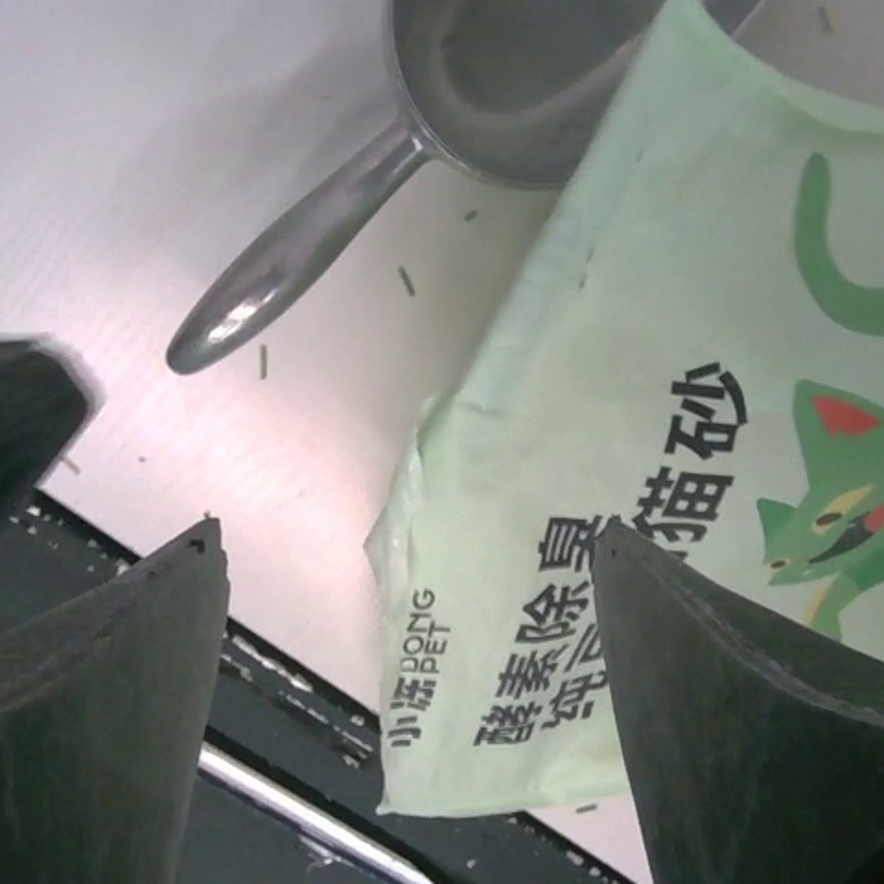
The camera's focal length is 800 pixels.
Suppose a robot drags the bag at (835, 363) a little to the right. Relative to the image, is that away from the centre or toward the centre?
Away from the centre
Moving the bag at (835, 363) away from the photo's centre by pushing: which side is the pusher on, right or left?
Left
